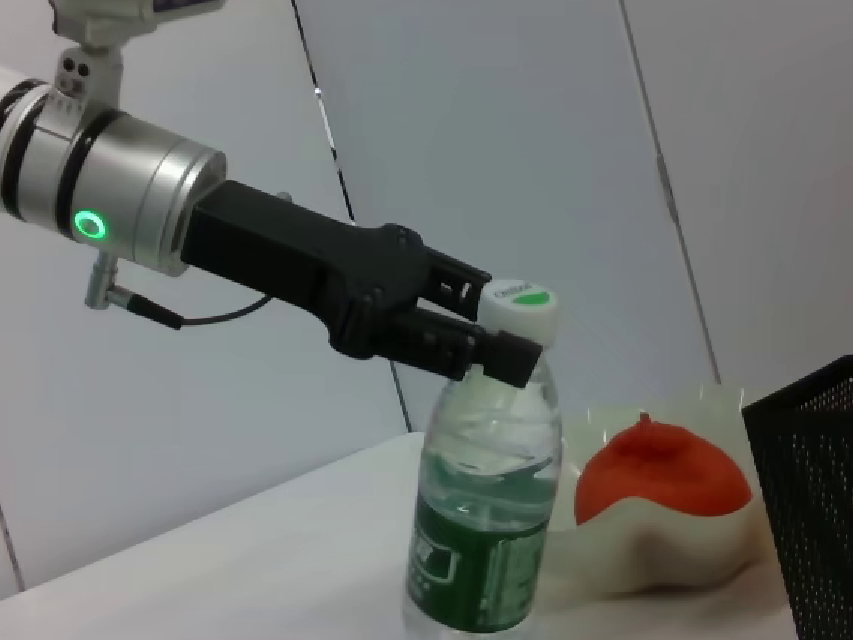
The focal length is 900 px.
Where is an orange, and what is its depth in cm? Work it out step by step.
Location: (658, 474)
Edges: (584, 470), (734, 461)
Span in the image = sqrt((734 - 584)^2 + (470 - 461)^2) = 150 px
Real span: about 7.4 cm
Distance from the camera = focal length * real span / span in the image = 900 * 7.4 / 150 = 44.4 cm
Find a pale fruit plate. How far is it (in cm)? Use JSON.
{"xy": [681, 558], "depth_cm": 43.4}
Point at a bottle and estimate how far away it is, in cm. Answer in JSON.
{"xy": [481, 522], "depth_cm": 37.4}
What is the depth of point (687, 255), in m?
0.64
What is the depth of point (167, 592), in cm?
65.6
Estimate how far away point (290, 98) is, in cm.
94.3
